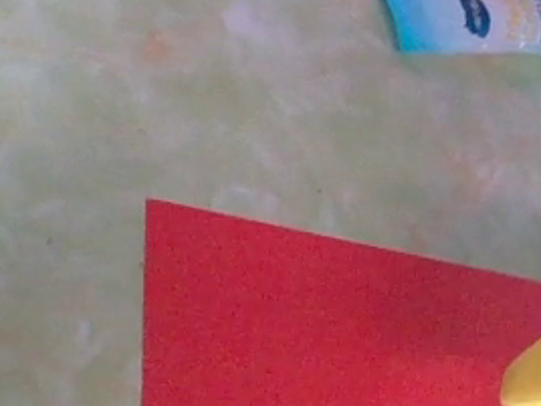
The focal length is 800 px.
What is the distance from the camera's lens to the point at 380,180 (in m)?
0.319

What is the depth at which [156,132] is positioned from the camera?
274mm

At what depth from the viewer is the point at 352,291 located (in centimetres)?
29.0

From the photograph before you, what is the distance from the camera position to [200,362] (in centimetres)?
24.8

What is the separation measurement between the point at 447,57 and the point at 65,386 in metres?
0.237

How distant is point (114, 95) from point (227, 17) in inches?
2.50

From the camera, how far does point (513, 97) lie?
38.9 cm

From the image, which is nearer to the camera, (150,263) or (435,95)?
(150,263)

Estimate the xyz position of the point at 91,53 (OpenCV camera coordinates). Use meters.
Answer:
(-0.058, -0.048, 0.273)

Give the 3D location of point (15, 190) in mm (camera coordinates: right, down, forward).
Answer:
(-74, -3, 240)

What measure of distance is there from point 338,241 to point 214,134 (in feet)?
0.194

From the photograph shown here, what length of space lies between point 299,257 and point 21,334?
10.1 cm

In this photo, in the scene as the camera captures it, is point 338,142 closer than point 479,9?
Yes

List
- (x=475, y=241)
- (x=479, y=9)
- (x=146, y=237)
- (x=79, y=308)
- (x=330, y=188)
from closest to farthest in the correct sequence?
(x=79, y=308), (x=146, y=237), (x=330, y=188), (x=475, y=241), (x=479, y=9)

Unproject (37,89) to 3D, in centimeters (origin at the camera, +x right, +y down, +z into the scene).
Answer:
(-7.1, -3.4, 25.7)

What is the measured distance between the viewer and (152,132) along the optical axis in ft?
0.896

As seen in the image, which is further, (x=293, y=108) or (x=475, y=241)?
(x=475, y=241)

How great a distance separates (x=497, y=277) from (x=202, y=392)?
151mm

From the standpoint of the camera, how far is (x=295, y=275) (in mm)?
280

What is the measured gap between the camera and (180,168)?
27.3 centimetres

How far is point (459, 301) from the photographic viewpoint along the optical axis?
316 mm

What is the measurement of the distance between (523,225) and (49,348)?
0.223 metres

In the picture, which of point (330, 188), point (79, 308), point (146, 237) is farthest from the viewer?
point (330, 188)
